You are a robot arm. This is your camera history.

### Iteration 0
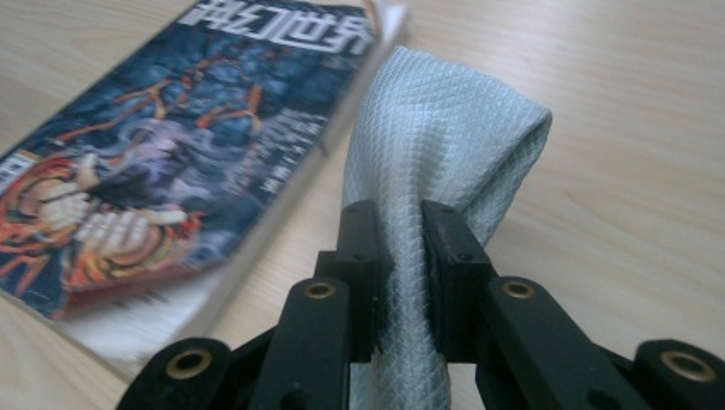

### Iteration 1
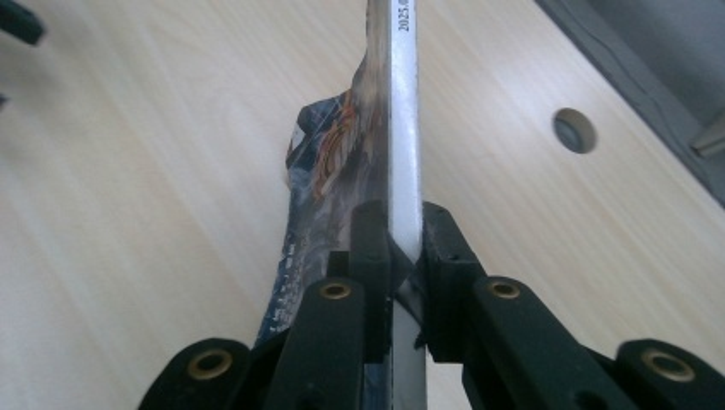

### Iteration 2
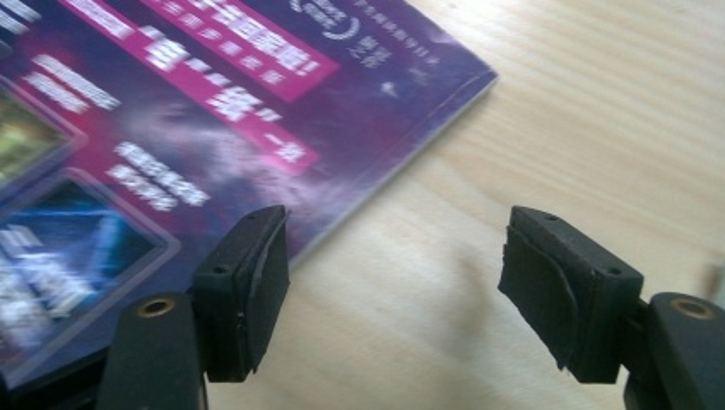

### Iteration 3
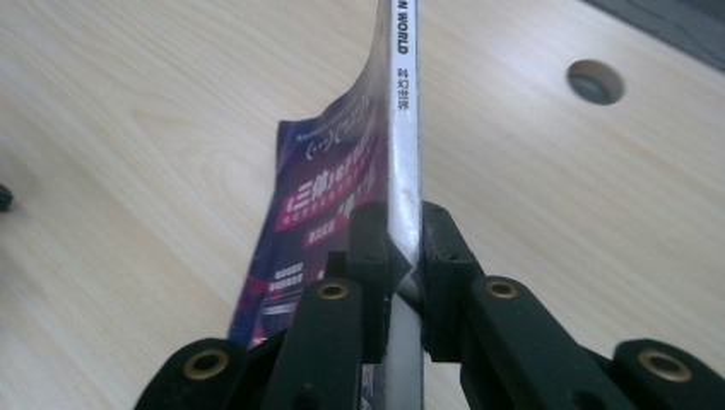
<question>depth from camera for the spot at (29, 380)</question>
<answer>about 21.4 centimeters</answer>
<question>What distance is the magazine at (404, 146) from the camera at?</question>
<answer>about 9.3 centimeters</answer>
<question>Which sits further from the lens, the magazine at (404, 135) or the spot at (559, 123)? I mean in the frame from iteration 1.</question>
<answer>the spot at (559, 123)</answer>
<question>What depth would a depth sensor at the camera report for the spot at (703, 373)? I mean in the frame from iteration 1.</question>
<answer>about 5.3 centimeters</answer>
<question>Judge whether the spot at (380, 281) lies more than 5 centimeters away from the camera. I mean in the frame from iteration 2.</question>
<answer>yes</answer>
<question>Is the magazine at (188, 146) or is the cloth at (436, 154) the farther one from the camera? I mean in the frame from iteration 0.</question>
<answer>the magazine</answer>
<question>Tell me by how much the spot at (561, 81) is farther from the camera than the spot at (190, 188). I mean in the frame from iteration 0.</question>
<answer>about 3.4 centimeters</answer>
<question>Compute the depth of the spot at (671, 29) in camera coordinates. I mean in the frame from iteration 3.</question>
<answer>about 35.0 centimeters</answer>
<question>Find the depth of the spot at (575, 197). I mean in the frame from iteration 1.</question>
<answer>about 33.0 centimeters</answer>
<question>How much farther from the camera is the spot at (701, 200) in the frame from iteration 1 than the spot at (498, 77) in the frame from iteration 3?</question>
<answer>5.3 centimeters</answer>
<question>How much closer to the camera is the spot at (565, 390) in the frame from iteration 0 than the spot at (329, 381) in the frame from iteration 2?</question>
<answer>5.9 centimeters</answer>
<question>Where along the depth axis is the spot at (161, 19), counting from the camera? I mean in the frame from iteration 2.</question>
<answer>about 14.1 centimeters</answer>
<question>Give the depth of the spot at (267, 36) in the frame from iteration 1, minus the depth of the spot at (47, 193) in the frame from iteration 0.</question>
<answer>10.2 centimeters</answer>
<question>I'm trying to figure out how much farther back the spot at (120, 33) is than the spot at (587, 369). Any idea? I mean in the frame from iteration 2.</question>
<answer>about 7.0 centimeters</answer>
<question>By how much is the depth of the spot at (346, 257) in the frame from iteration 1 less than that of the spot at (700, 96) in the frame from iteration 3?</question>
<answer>22.9 centimeters</answer>
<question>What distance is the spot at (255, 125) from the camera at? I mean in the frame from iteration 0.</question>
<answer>about 21.9 centimeters</answer>
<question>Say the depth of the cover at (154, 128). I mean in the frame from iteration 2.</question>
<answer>about 10.9 centimeters</answer>
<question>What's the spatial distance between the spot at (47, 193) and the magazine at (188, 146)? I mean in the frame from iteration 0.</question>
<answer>about 8.0 centimeters</answer>
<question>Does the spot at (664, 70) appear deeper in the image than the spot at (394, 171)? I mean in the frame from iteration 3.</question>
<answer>yes</answer>
